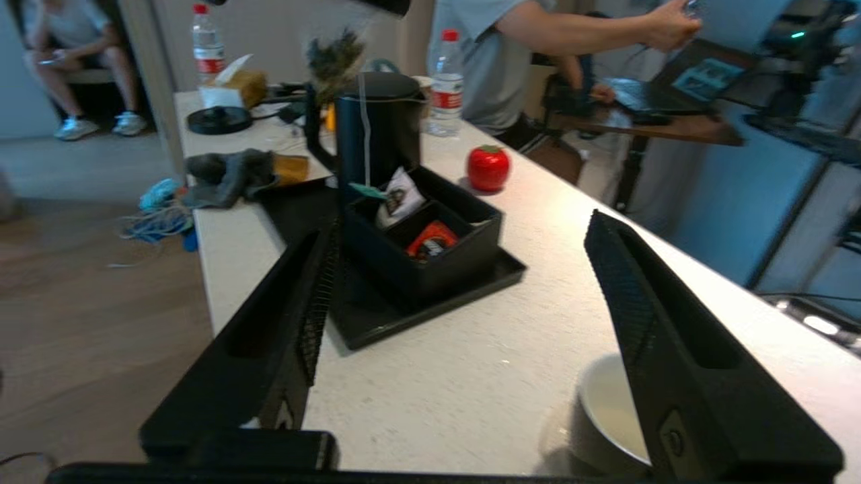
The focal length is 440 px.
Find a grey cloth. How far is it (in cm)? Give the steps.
Pixel: (234, 175)
Endpoints: (197, 183), (273, 174)
Apparent span = sqrt((273 - 197)^2 + (183 - 174)^2) = 77 px
True span: about 13.0 cm
Distance from the camera = focal length * true span / apparent span = 440 * 13.0 / 77 = 74.3 cm
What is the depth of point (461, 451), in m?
0.358
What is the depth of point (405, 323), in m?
0.467
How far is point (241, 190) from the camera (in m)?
0.698
